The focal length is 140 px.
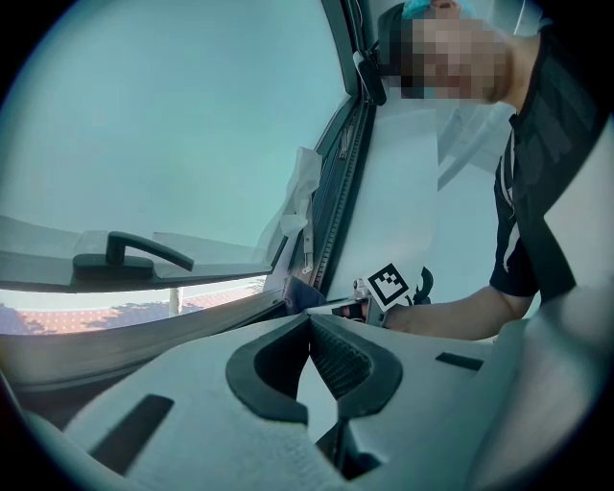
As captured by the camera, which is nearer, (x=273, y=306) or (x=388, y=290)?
(x=388, y=290)

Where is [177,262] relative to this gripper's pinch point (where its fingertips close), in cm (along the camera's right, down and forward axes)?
(-17.3, -3.0, 3.8)

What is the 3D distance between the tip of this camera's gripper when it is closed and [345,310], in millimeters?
137

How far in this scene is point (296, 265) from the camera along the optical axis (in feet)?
1.561

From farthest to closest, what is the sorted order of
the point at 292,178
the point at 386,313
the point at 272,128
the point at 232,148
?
the point at 292,178, the point at 272,128, the point at 232,148, the point at 386,313

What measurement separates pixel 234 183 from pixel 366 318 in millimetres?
348

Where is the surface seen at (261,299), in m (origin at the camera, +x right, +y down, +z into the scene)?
(-0.104, 0.127, 0.308)

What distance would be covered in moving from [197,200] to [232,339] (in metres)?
0.249

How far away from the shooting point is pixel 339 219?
420 mm

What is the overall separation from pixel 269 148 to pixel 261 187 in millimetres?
96

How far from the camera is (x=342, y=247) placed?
458mm

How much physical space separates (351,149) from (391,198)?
0.695ft

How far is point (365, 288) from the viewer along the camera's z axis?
0.762ft

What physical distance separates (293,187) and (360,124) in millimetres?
371

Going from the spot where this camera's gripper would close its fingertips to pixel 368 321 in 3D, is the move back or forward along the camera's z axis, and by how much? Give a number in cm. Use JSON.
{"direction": "forward", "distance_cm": 8.7}

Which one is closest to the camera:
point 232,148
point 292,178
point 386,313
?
point 386,313

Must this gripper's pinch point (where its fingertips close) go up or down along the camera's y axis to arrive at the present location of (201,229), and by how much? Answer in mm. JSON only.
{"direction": "up", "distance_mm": 81}

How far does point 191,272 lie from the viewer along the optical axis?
0.227 m

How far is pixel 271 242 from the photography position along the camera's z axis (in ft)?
1.486

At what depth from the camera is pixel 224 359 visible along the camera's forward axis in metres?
0.049

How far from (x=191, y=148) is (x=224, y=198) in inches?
4.56

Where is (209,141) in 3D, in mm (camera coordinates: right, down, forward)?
(-163, -171, 184)

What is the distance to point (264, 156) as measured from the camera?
11.69 inches

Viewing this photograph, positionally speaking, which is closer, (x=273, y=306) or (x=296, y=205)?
(x=273, y=306)

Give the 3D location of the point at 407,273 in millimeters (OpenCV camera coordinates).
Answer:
(300, 91, 380)

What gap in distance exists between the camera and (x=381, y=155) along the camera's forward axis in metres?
0.441

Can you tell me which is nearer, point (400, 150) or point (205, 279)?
point (205, 279)
